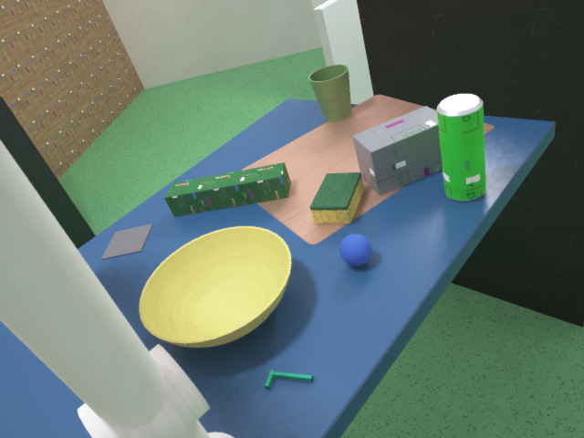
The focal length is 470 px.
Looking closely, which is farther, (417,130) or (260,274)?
(417,130)

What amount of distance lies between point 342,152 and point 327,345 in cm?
40.8

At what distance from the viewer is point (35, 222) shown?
19.9 centimetres

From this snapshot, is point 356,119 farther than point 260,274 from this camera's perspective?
Yes

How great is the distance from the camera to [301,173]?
0.80 m

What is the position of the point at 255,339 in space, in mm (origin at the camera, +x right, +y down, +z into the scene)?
(-42, 139, 534)

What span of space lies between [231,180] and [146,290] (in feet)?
0.83

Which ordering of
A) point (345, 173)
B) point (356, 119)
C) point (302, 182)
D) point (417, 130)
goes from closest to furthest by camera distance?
point (417, 130)
point (345, 173)
point (302, 182)
point (356, 119)

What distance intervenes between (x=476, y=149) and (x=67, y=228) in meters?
2.34

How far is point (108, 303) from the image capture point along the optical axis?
251mm

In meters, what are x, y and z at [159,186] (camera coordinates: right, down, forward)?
(-0.809, -0.197, 2.836)

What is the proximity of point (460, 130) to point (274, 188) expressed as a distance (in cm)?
29.9

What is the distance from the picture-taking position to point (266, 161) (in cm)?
86.7

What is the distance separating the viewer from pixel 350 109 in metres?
0.92

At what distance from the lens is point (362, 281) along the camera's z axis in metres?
0.56

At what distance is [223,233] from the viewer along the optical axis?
2.070ft

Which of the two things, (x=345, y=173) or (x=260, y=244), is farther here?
(x=345, y=173)

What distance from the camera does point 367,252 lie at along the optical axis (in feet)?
1.84

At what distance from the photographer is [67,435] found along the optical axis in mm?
500

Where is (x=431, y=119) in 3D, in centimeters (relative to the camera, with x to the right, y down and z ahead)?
(20.0, -14.4, 67.1)

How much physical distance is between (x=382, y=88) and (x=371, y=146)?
72.6cm

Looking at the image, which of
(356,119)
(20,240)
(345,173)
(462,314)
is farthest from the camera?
(462,314)
